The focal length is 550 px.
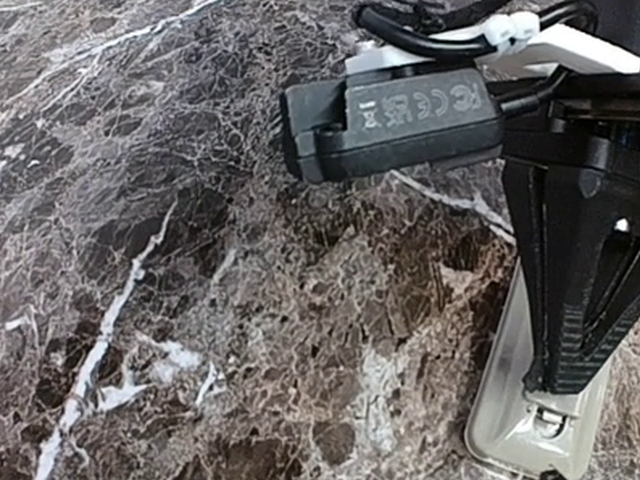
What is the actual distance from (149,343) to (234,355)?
3.4 centimetres

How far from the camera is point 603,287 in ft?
0.548

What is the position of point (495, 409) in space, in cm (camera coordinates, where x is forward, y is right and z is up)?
(18.2, 6.1, -6.0)

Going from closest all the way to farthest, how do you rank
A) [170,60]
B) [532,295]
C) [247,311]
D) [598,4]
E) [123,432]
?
[598,4] → [532,295] → [123,432] → [247,311] → [170,60]

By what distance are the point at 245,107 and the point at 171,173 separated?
51 millimetres

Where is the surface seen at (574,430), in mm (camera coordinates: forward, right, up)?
(175, 90, -70)

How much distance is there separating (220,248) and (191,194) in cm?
3.1

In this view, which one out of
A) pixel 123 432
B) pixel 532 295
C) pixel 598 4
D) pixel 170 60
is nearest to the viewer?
pixel 598 4

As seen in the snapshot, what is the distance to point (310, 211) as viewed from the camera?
0.239 m

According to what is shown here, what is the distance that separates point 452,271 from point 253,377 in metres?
0.093

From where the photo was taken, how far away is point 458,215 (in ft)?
0.798

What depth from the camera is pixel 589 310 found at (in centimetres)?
16.7

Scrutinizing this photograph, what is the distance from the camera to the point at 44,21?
0.291 m

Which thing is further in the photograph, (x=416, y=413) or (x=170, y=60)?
(x=170, y=60)

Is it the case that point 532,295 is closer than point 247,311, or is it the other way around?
point 532,295

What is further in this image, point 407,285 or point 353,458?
point 407,285

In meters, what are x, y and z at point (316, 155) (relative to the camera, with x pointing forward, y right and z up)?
(0.124, -0.001, 0.019)

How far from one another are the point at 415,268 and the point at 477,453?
82 mm

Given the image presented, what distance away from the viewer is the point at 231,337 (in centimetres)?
21.0

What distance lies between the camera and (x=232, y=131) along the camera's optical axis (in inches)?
10.14

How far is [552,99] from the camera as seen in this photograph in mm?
153

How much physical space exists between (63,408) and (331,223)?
134mm

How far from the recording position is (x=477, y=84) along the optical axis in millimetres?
126
